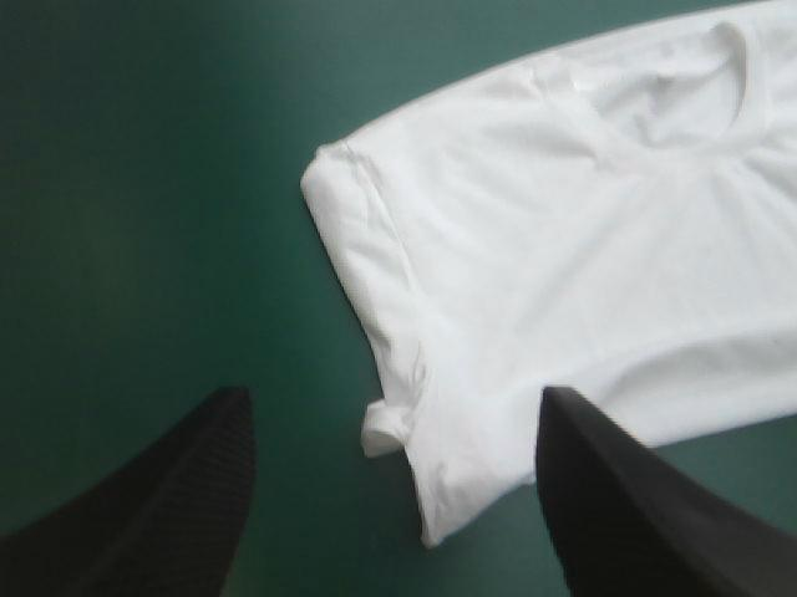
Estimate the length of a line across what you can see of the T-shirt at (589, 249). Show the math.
Physical size: about 30.0 cm
Edges: (519, 59), (661, 445)
Size in the image = sqrt((661 - 519)^2 + (445 - 59)^2) = 411 px
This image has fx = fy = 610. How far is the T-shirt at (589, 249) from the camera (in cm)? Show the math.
Depth = focal length * physical size / size in the image = 610 * 30.0 / 411 = 44.5 cm
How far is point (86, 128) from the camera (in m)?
0.473
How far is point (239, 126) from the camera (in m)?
0.472
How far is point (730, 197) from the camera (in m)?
0.429
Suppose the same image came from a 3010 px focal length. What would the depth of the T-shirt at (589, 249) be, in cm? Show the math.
Depth = focal length * physical size / size in the image = 3010 * 30.0 / 411 = 219.7 cm
